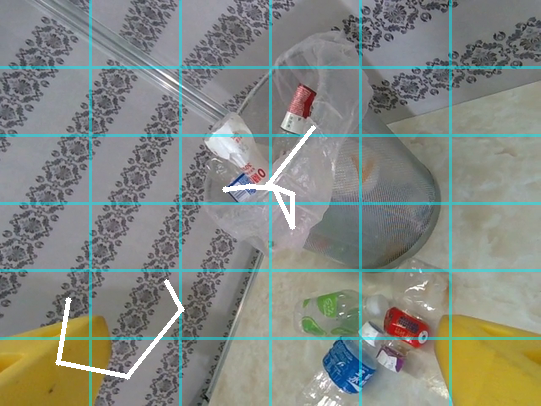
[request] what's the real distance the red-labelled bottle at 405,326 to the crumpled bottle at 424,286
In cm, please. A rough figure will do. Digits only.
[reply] 8
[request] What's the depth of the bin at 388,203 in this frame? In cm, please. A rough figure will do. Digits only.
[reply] 44
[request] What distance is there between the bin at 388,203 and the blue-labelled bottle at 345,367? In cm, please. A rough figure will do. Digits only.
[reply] 23
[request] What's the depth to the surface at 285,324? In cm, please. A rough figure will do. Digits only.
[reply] 66
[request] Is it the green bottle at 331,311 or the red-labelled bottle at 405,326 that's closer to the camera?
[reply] red-labelled bottle
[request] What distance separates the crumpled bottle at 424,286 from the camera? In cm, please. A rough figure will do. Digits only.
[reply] 47
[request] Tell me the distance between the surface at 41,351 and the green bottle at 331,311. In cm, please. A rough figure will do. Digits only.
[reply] 48
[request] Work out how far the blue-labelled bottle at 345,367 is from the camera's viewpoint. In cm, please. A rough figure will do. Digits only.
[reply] 44
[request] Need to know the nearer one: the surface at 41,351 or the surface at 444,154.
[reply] surface at 41,351
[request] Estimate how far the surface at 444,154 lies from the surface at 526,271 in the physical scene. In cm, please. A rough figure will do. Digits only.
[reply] 23
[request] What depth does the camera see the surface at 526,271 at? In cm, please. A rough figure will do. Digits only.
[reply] 38
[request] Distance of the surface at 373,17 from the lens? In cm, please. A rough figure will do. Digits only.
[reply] 48
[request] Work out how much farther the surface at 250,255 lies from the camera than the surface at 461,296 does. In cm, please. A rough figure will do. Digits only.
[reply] 50
